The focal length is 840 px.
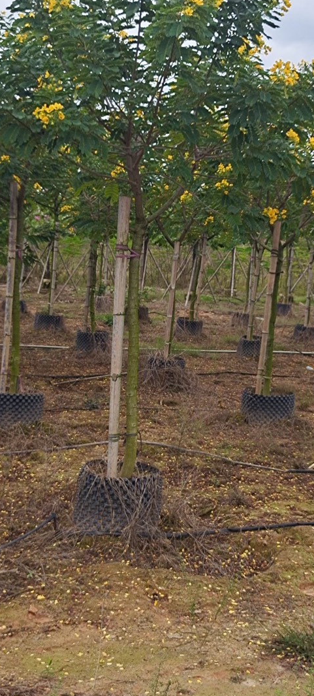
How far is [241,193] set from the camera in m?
7.18

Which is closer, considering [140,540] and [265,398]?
[140,540]

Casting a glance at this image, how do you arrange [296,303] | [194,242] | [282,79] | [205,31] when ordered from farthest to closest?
[296,303] > [194,242] > [282,79] > [205,31]

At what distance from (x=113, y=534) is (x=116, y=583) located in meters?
0.58

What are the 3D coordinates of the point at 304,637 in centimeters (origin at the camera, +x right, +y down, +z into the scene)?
(75, 146, 426)

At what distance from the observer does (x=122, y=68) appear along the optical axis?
17.4 ft

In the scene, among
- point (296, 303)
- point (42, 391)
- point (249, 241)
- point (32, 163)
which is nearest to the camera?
point (32, 163)

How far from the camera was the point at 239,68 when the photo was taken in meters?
5.23

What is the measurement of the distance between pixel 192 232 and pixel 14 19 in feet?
24.6

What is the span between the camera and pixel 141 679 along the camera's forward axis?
12.7 ft

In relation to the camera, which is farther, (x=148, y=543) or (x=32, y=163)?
(x=32, y=163)

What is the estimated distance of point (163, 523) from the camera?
18.8 ft

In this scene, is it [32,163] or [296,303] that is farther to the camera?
[296,303]

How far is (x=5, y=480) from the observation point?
6.70m

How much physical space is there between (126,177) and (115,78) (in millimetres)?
943

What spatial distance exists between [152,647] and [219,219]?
8322 mm

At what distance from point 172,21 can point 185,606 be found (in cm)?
321

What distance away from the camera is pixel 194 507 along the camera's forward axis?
6.29 metres

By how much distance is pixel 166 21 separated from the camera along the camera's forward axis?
4.55m

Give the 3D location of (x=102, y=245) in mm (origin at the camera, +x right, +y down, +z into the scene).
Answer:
(-1296, -2452, 20027)

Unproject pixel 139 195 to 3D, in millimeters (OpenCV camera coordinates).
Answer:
(-121, -1050, 5759)

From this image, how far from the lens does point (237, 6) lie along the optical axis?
17.2 ft

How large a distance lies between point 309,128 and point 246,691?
196 inches
